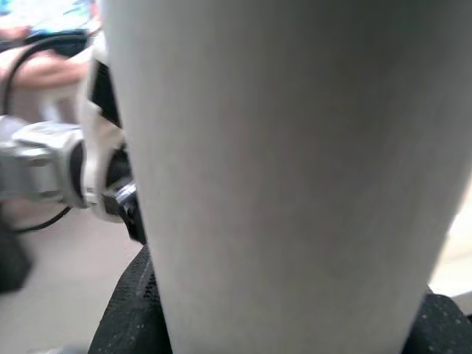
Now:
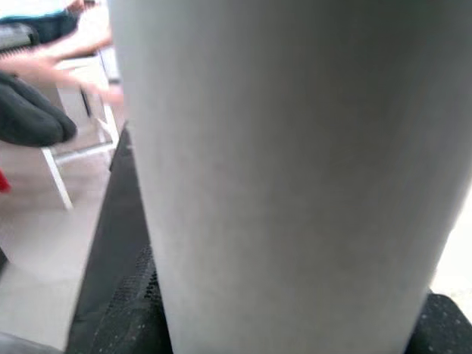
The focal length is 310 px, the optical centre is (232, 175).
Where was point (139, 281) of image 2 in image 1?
on the gripper
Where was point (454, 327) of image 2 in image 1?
on the gripper
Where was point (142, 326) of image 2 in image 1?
on the gripper
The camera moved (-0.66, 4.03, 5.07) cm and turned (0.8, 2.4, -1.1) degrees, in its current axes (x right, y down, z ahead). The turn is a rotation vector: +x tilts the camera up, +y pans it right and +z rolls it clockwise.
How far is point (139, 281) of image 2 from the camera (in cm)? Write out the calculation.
Match in image 1: it moves with the camera, so can't triangulate
Estimated depth ≈ 6.6 cm
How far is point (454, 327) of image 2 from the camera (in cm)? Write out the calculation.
Match in image 1: it moves with the camera, so can't triangulate
Estimated depth ≈ 6.1 cm
